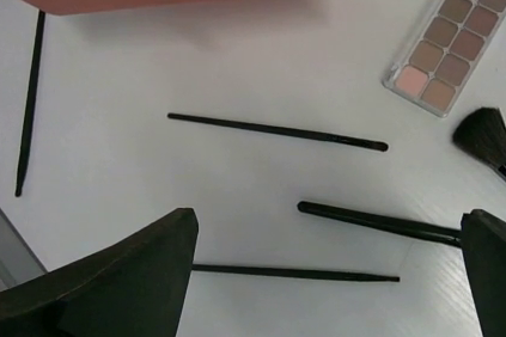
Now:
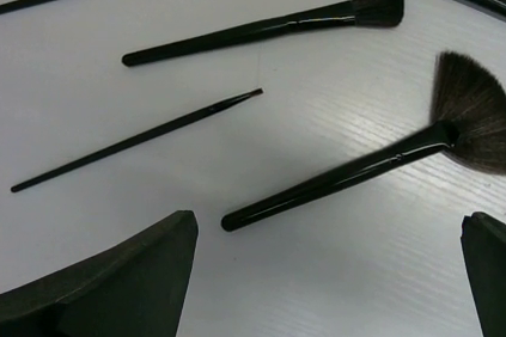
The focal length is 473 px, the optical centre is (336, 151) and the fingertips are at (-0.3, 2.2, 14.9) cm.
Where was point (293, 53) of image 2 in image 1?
[439, 259]
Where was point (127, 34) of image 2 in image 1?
[311, 184]
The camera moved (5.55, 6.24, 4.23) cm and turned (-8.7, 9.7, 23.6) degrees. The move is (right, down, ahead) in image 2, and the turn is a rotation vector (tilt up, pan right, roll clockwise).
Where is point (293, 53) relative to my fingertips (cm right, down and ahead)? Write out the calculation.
Match in image 1: (439, 259)
Lens distortion: small
Corrected for the turn = (439, 259) rotated by (8.7, -9.7, -23.6) degrees = (377, 153)
Disparity in y = 153 − 53 = 100 px
Pixels from centre = 153 − 151 = 2 px
Depth = (focal length × move down − pixels from centre × move ahead) ÷ disparity = (473 × 6.24 − 2 × 4.23) ÷ 100 = (2951.52 − 8.46) ÷ 100 = 2943.06 ÷ 100 = 29.4 cm
Right of the camera = (x − centre x) × depth ÷ focal length = (293 − 336) × 29.4 ÷ 473 = -2.7 cm
Down from the camera = (y − centre y) × depth ÷ focal length = (53 − 151) × 29.4 ÷ 473 = -6.1 cm
From the fingertips = (right, down, depth) − fingertips = (-2.7, -6.1, 29.4) − (-0.3, 2.2, 14.9) = (-2.4, -8.3, 14.5) cm
Would the fingertips close on that exact spot? no
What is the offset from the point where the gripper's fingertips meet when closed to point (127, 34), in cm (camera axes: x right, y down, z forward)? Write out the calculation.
Match in image 1: (311, 184)
Lens distortion: small
Corrected for the turn = (311, 184) rotated by (8.7, -9.7, -23.6) degrees = (232, 138)
Disparity in x = 232 − 127 = 105 px
Pixels from centre = 232 − 336 = -104 px
Depth = (focal length × move right − pixels from centre × move ahead) ÷ disparity = (473 × 5.55 − (-104) × 4.23) ÷ 105 = (2625.15 − (-439.92)) ÷ 105 = 3065.07 ÷ 105 = 29.2 cm
Right of the camera = (x − centre x) × depth ÷ focal length = (127 − 336) × 29.2 ÷ 473 = -12.9 cm
Down from the camera = (y − centre y) × depth ÷ focal length = (34 − 151) × 29.2 ÷ 473 = -7.2 cm
From the fingertips = (right, down, depth) − fingertips = (-12.9, -7.2, 29.2) − (-0.3, 2.2, 14.9) = (-12.6, -9.4, 14.3) cm
Would the fingertips close on that exact spot? no
